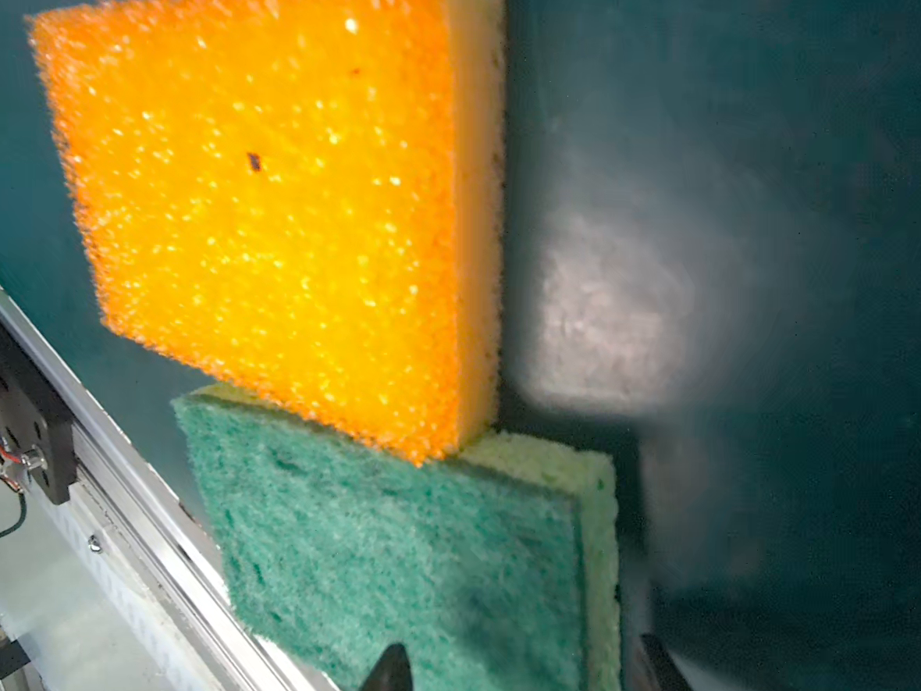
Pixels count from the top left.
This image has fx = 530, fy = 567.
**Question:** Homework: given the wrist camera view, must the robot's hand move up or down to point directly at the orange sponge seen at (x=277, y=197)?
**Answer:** up

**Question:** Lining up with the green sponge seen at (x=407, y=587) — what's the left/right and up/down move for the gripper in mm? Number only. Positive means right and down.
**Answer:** -20, -8

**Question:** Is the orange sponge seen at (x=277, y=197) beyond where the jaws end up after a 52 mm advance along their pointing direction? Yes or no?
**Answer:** no

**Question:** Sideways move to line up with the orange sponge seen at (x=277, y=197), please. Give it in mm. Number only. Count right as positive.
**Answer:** -38

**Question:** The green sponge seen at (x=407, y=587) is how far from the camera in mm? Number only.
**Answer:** 102

